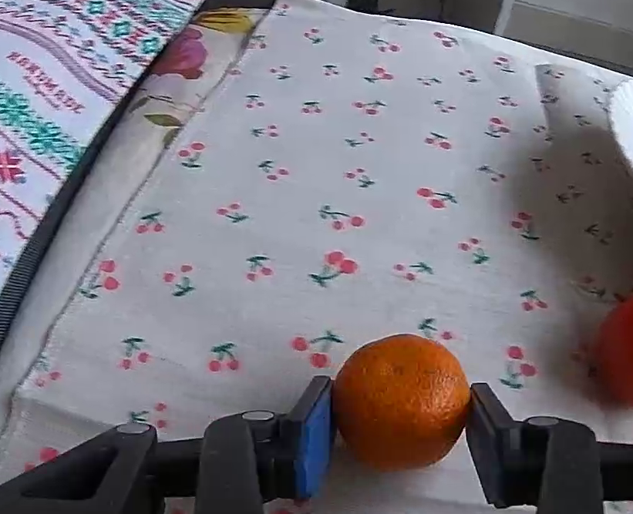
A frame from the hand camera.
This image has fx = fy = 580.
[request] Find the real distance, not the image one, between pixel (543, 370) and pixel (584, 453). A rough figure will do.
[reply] about 5 in
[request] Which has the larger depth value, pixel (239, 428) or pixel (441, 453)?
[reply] pixel (441, 453)
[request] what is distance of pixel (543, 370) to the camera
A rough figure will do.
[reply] about 8 in
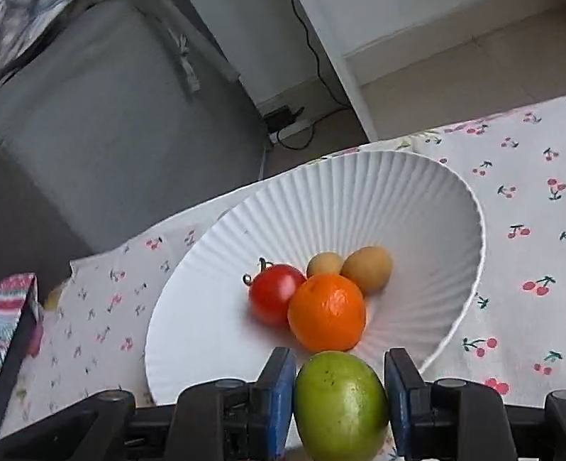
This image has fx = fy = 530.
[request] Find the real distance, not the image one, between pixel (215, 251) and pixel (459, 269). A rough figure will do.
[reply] about 7 in
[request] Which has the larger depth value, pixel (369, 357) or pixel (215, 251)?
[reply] pixel (215, 251)
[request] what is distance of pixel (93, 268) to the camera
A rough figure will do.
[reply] about 20 in
